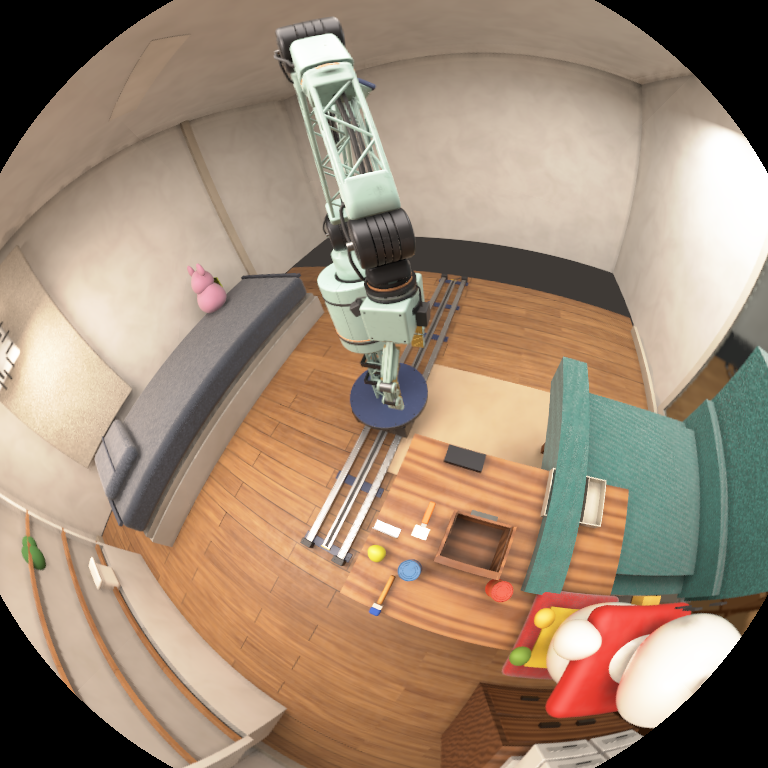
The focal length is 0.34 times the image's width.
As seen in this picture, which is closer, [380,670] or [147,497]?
[380,670]

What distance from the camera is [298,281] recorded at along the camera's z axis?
2290 millimetres

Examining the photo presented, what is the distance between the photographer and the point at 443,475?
0.806 meters

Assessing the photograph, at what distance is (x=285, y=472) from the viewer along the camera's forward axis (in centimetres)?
169.8

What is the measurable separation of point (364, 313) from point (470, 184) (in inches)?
134.77

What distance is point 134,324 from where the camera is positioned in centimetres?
179.6

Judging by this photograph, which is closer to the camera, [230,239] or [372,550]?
[372,550]

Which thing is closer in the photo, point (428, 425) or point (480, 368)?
point (428, 425)

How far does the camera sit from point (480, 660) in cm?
78.4

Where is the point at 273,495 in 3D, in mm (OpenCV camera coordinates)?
(-763, 770, 1604)

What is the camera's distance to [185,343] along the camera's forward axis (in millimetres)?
2085

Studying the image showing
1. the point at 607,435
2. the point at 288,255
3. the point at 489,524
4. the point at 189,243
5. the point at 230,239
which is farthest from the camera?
the point at 288,255

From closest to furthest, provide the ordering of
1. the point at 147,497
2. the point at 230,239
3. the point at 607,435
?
the point at 607,435 < the point at 147,497 < the point at 230,239

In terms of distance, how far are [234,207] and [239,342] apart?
2.080 meters

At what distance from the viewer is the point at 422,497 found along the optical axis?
776 millimetres

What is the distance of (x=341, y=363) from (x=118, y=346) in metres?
2.381

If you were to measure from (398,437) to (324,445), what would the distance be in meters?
0.526

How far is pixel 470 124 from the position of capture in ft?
6.174

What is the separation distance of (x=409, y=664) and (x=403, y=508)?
113.7 centimetres

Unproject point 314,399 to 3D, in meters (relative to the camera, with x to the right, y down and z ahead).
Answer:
(-0.550, 0.123, 2.037)

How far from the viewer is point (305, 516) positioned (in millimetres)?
1489

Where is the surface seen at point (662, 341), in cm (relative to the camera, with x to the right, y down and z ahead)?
(238.3, -36.4, 132.9)

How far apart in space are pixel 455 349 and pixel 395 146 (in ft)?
9.439
